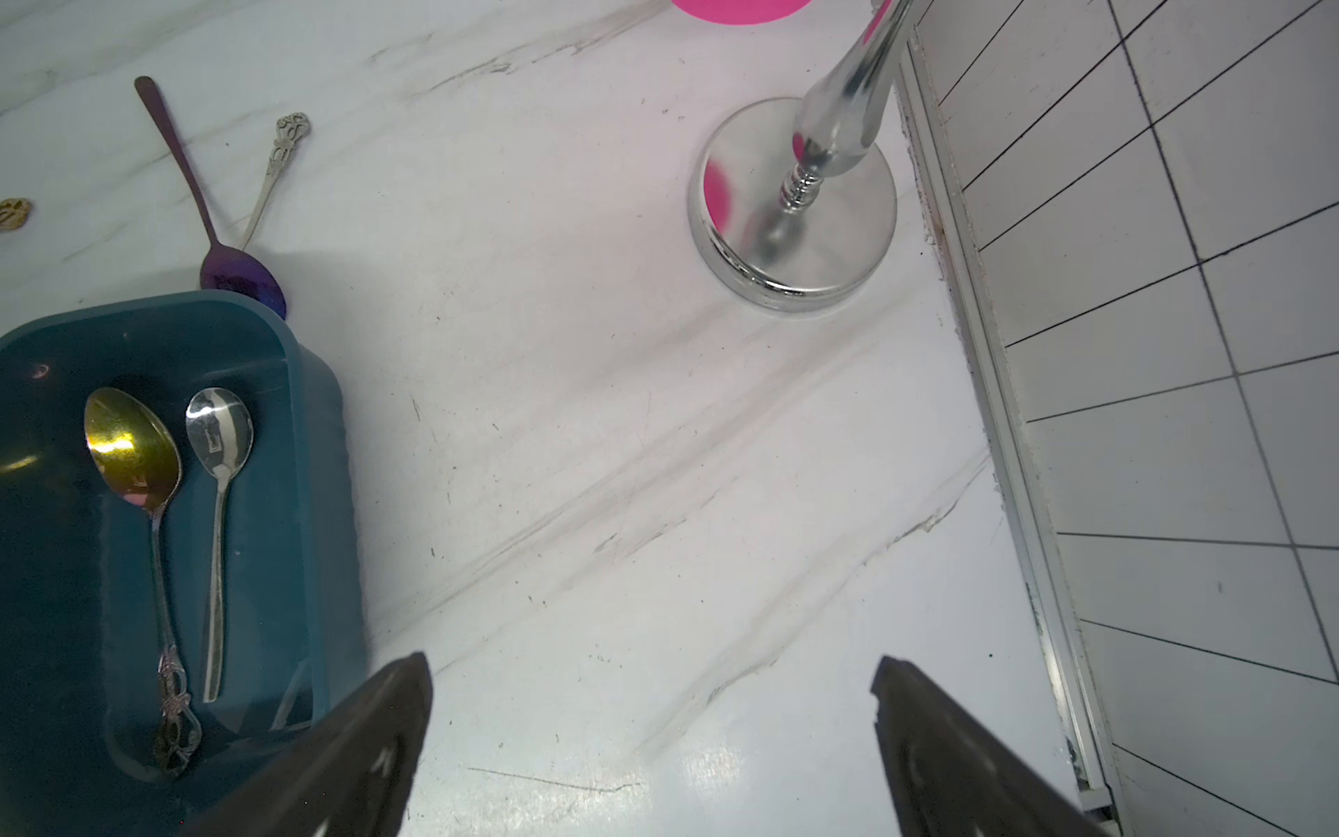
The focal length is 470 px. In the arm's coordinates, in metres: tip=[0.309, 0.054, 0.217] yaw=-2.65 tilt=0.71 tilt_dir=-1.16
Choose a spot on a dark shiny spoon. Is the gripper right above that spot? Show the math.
Dark shiny spoon: at (230, 271)
Where the gripper would land: (629, 588)
Gap right in the image ~ -0.255 m
Gap up in the image ~ 0.178 m
Image right, in the arm's axes = (cos(yaw), sin(yaw)) = (cos(-2.65), sin(-2.65)) = (-0.882, -0.472)
Image up, in the arm's axes = (-sin(yaw), cos(yaw)) = (0.472, -0.882)
Move = gap right * image right + gap up * image up = -0.255 * (-0.882, -0.472) + 0.178 * (0.472, -0.882) = (0.309, -0.037) m
Target = tip + move = (0.309, 0.054) + (0.309, -0.037) = (0.618, 0.017) m
Length of the move = sqrt(0.309**2 + (-0.037)**2) = 0.311 m
Lined up (within 0.02 m)? 0.311 >= 0.02, so no
